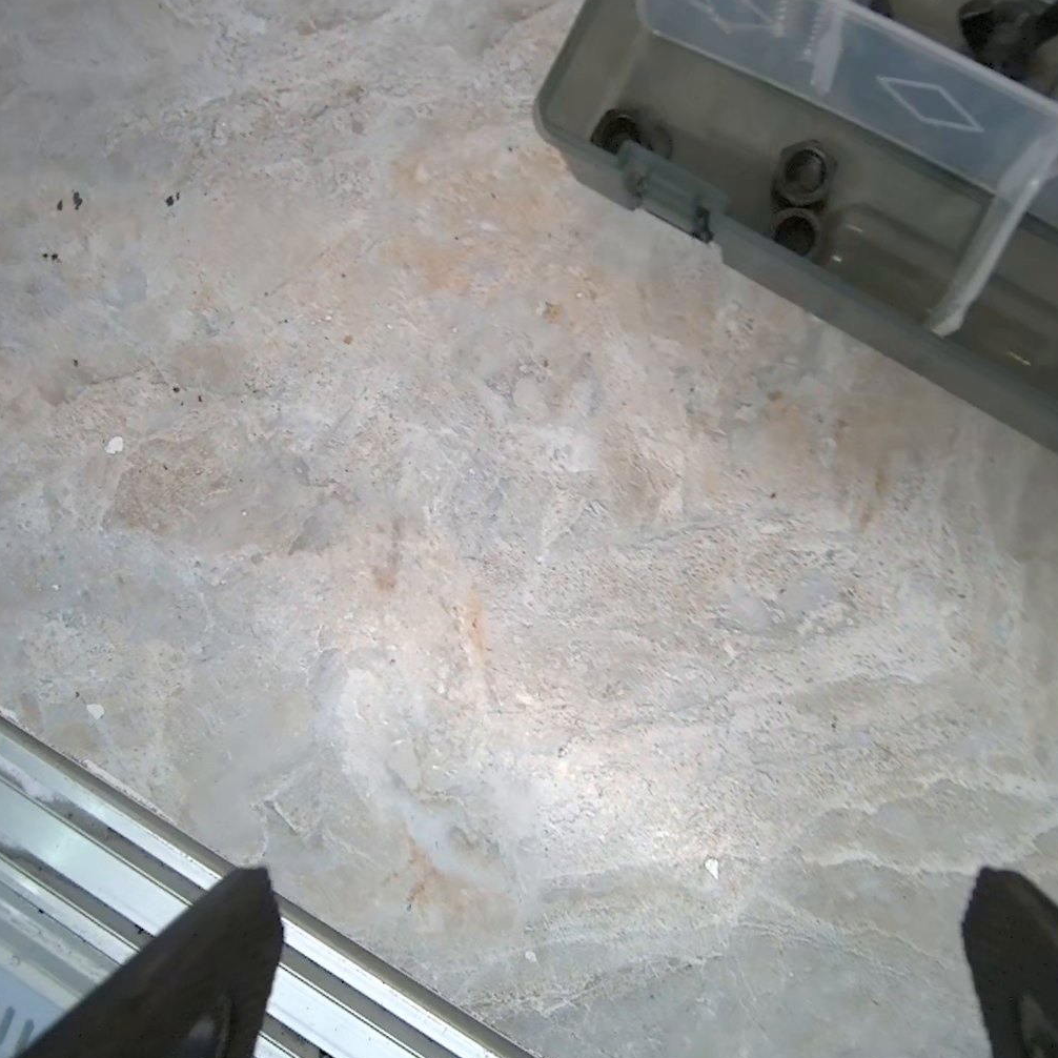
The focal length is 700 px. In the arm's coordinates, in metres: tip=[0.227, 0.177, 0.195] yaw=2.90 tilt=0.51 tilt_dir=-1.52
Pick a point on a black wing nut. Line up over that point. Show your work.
Black wing nut: pixel (1018, 25)
Where the gripper would land: (685, 655)
Gap right in the image ≈ 0.118 m
Gap up in the image ≈ 0.210 m
Image right, in the arm's axes = (cos(yaw), sin(yaw)) = (cos(2.90), sin(2.90)) = (-0.971, 0.239)
Image up, in the arm's axes = (-sin(yaw), cos(yaw)) = (-0.239, -0.971)
Move = gap right × image right + gap up × image up = 0.118 × (-0.971, 0.239) + 0.210 × (-0.239, -0.971) = (-0.165, -0.176) m
New position = tip + move = (0.227, 0.177) + (-0.165, -0.176) = (0.062, 0.001) m
Length of the move = √((-0.165)² + (-0.176)²) = 0.241 m
Lined up before the move (within 0.02 m)? 0.241 ≥ 0.02, so no
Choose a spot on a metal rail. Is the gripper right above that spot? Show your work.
Metal rail: pixel (24, 767)
Where the gripper would land: (685, 655)
Gap right in the image ≈ -0.298 m
Gap up in the image ≈ -0.052 m
Image right, in the arm's axes = (cos(yaw), sin(yaw)) = (cos(2.90), sin(2.90)) = (-0.971, 0.239)
Image up, in the arm's axes = (-sin(yaw), cos(yaw)) = (-0.239, -0.971)
Move = gap right × image right + gap up × image up = -0.298 × (-0.971, 0.239) + (-0.052) × (-0.239, -0.971) = (0.302, -0.021) m
New position = tip + move = (0.227, 0.177) + (0.302, -0.021) = (0.529, 0.156) m
Length of the move = √(0.302² + (-0.021)²) = 0.303 m
Lined up (within 0.02 m)? 0.303 ≥ 0.02, so no
